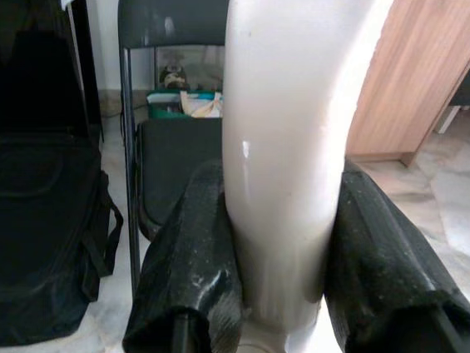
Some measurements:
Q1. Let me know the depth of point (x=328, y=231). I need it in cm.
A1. 6.5

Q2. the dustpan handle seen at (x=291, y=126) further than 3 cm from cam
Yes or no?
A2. Yes

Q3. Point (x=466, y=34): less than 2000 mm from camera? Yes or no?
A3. Yes

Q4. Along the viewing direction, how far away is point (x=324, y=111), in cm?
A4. 5.6

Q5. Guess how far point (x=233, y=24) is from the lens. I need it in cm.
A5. 5.9

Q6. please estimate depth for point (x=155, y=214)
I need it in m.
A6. 0.540

